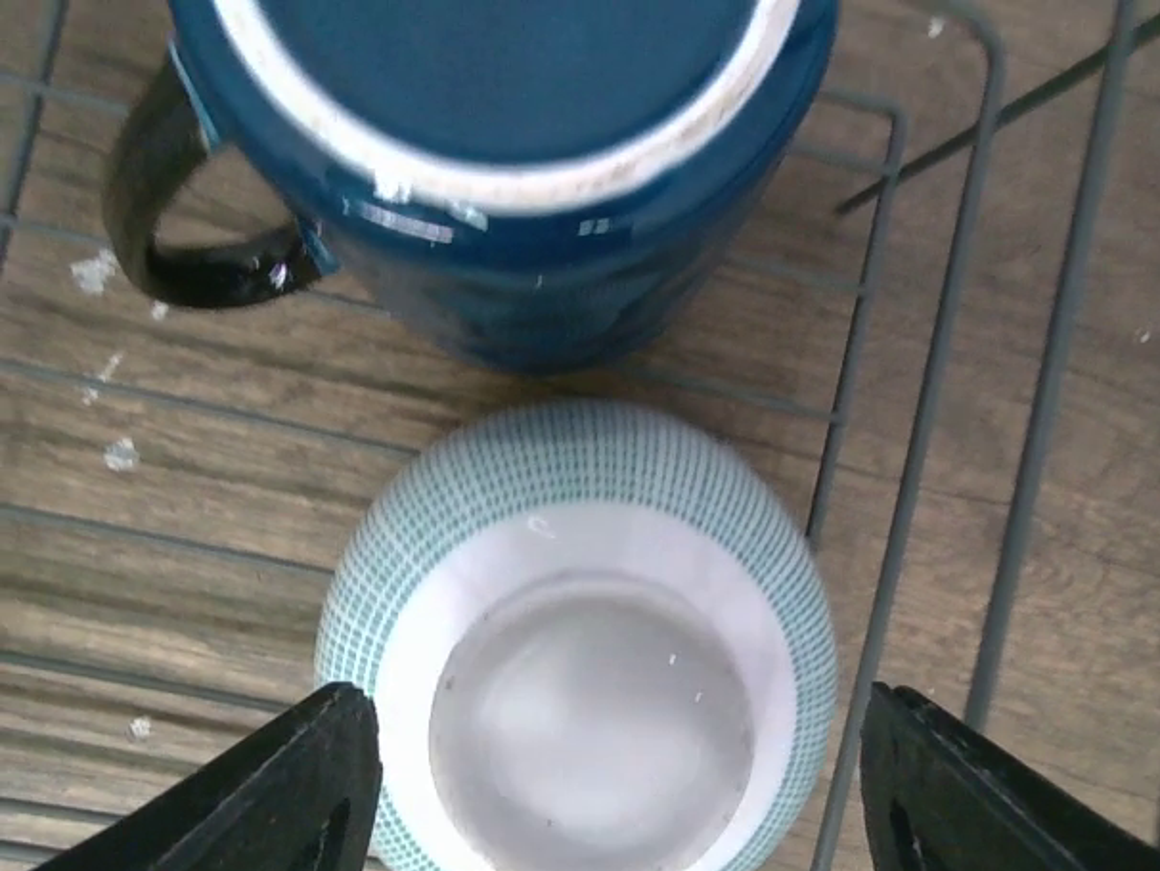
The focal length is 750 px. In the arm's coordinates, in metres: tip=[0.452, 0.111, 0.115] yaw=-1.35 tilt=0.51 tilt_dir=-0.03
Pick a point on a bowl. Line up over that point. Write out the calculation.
Bowl: pixel (584, 661)
Going straight down, the gripper lands at: (608, 700)
Gap right in the picture ≈ -0.003 m
Gap up in the picture ≈ 0.005 m
Picture right, in the arm's axes = (cos(yaw), sin(yaw)) = (cos(-1.35), sin(-1.35)) = (0.219, -0.976)
Picture up, in the arm's axes = (-sin(yaw), cos(yaw)) = (0.976, 0.219)
Move = gap right * picture right + gap up * picture up = -0.003 * (0.219, -0.976) + 0.005 * (0.976, 0.219) = (0.004, 0.004) m
Goal = tip + move = (0.452, 0.111) + (0.004, 0.004) = (0.456, 0.115) m
Length of the move = sqrt(0.004^2 + 0.004^2) = 0.006 m
Lined up already (within 0.02 m)? 0.006 < 0.02, so yes
